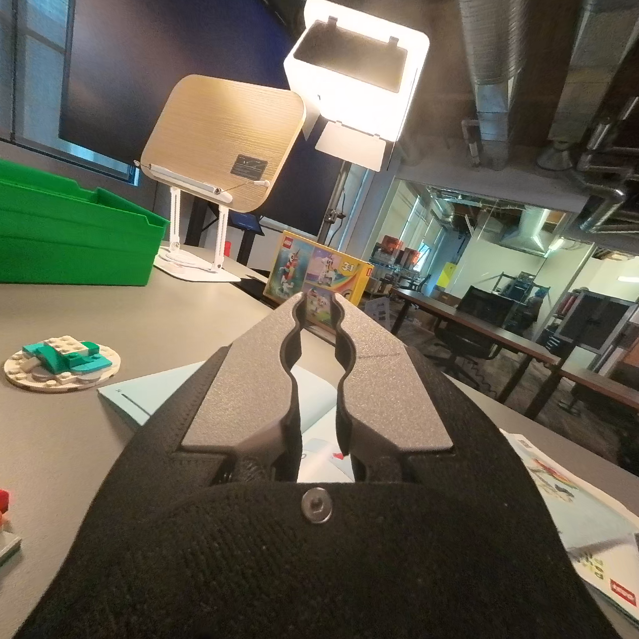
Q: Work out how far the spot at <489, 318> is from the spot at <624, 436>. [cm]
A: Straight-line distance, the spot at <489, 318> to the spot at <624, 436>: 230 cm.
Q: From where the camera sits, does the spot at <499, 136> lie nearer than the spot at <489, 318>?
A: no
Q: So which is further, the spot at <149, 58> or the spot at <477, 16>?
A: Of the two, the spot at <149, 58> and the spot at <477, 16>, the farther is the spot at <477, 16>.
